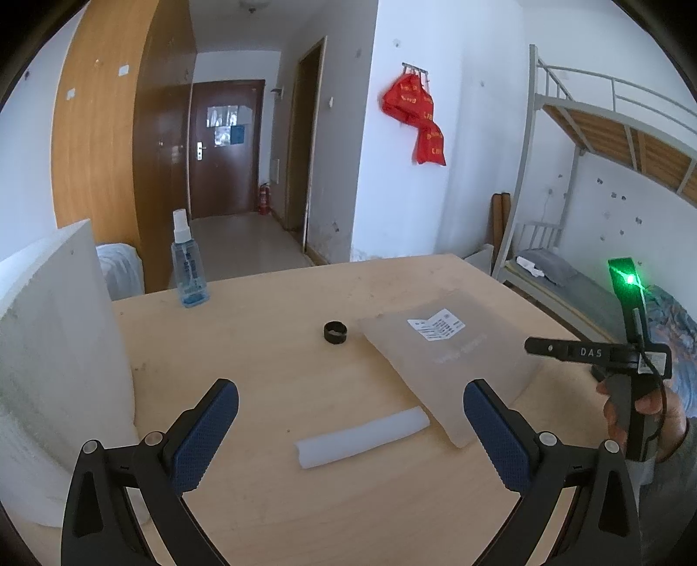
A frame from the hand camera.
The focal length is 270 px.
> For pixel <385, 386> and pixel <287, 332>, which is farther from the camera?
pixel <287, 332>
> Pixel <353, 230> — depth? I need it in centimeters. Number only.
158.3
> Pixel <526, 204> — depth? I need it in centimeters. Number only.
185.4
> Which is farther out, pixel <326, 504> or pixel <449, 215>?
pixel <449, 215>
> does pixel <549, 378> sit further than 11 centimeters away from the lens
Yes
